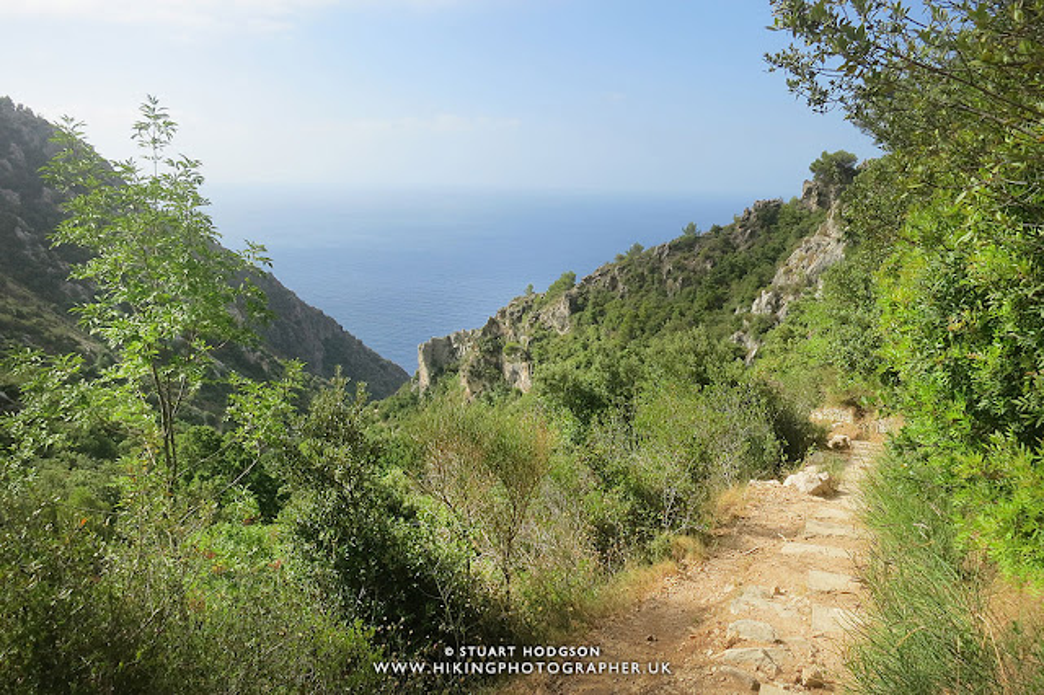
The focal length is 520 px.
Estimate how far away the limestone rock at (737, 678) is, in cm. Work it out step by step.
Edge pixels: (718, 668), (760, 688)
Physical span ≈ 33.9 cm
Apparent span = √((760 - 718)² + (688 - 668)²) = 47 px
Distance = focal length × physical span / apparent span = 520 × 33.9 / 47 = 375.1 cm
